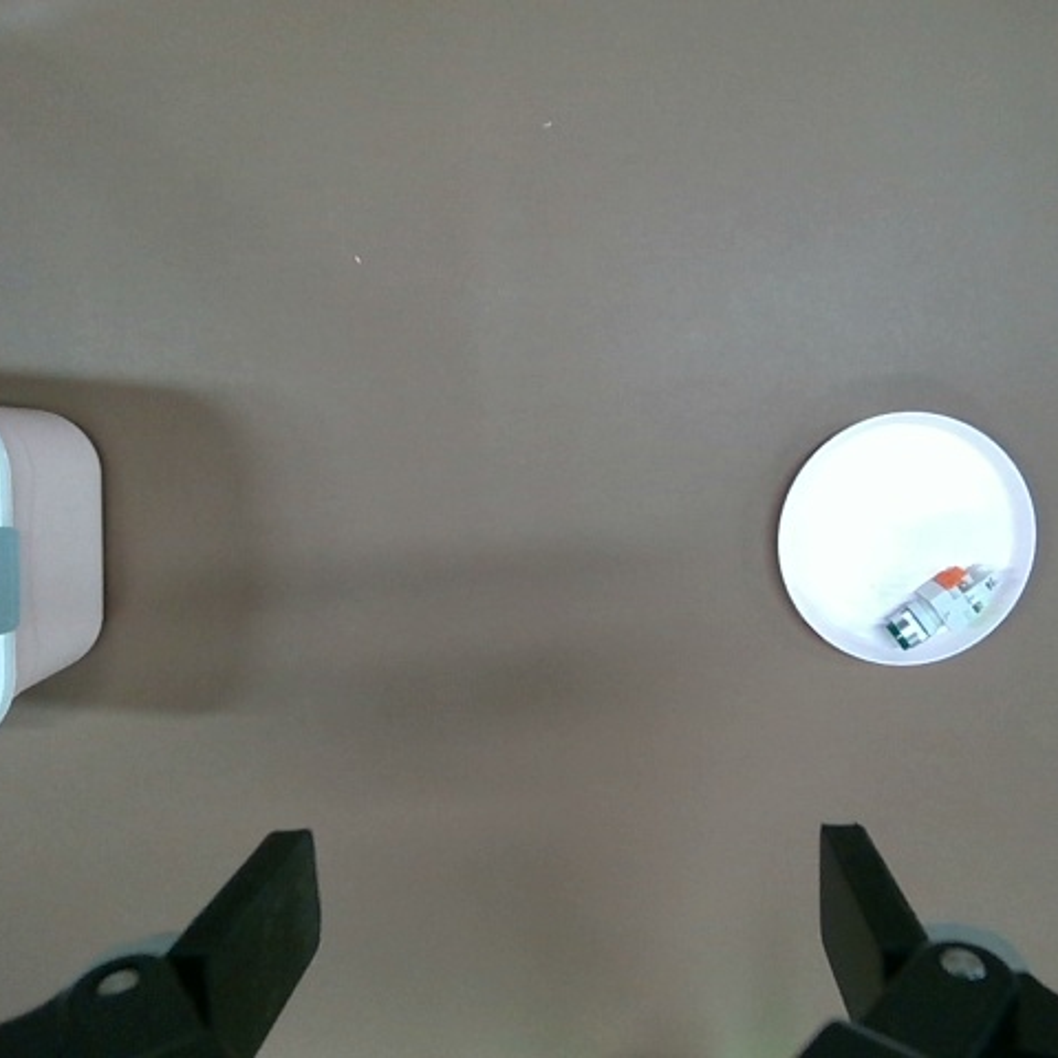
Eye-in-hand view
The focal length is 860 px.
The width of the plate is 18.4cm.
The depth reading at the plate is 62.0cm.
